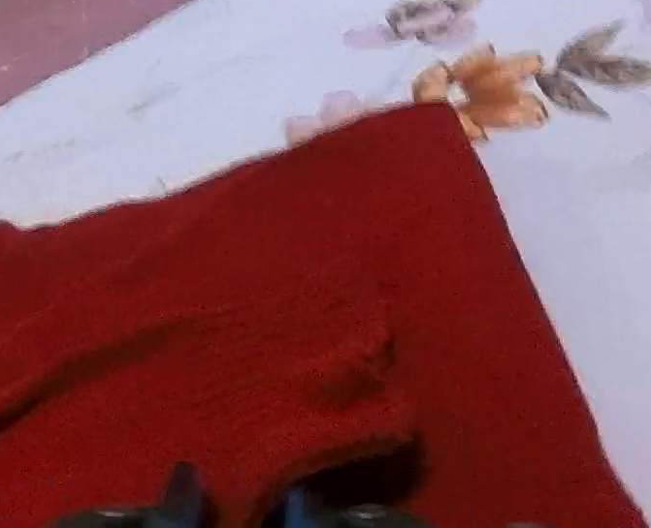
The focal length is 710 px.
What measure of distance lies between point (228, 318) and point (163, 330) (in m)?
0.021

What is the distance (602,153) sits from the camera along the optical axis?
217mm

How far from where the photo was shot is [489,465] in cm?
13.3

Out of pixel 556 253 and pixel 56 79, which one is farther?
pixel 56 79

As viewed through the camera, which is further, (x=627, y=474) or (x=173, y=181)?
(x=173, y=181)

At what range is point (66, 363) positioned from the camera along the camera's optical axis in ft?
0.630

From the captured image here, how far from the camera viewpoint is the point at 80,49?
40.93 inches

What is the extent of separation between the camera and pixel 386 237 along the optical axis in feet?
0.622

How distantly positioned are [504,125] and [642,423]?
4.76 inches

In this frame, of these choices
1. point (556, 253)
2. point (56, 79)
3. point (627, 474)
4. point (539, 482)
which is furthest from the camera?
point (56, 79)

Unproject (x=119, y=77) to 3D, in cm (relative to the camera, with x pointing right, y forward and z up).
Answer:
(-10.8, 36.7, 10.1)

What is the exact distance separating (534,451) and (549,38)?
18.9 centimetres

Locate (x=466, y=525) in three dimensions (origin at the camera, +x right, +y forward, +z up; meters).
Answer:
(0.027, 0.126, -0.048)

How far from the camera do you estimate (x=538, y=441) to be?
0.438ft

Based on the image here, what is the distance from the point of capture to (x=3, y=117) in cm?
39.0

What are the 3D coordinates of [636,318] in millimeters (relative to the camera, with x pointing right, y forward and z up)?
(81, 174, -13)

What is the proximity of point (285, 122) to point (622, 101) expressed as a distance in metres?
0.131

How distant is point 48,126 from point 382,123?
0.214 metres

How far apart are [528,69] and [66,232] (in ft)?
0.594

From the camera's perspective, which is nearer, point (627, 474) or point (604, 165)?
point (627, 474)

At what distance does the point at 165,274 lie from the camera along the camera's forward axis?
0.690 ft

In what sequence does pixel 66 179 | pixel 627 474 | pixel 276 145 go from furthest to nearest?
pixel 66 179, pixel 276 145, pixel 627 474

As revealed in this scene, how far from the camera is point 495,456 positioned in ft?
0.440
